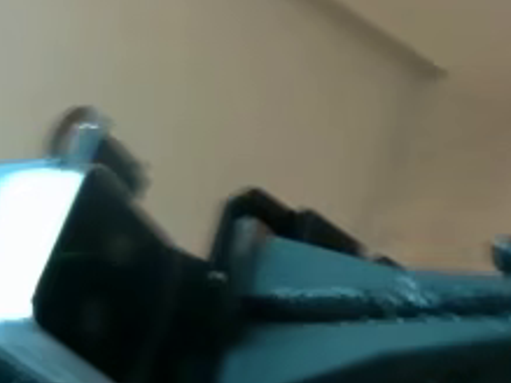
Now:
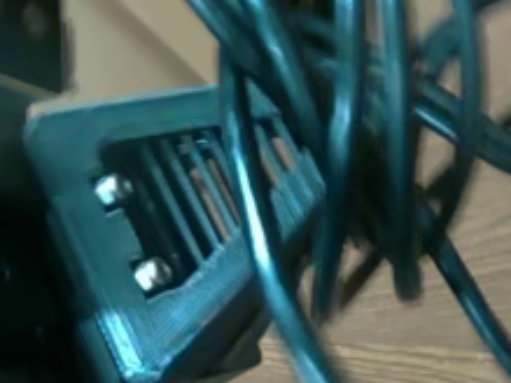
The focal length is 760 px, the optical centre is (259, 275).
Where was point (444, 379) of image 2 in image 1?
out of view
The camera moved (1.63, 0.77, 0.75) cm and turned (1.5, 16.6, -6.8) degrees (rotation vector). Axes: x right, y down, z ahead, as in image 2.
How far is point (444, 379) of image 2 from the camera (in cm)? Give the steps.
Same point in image 1: out of view, so can't triangulate
Estimated depth ~ 52.1 cm
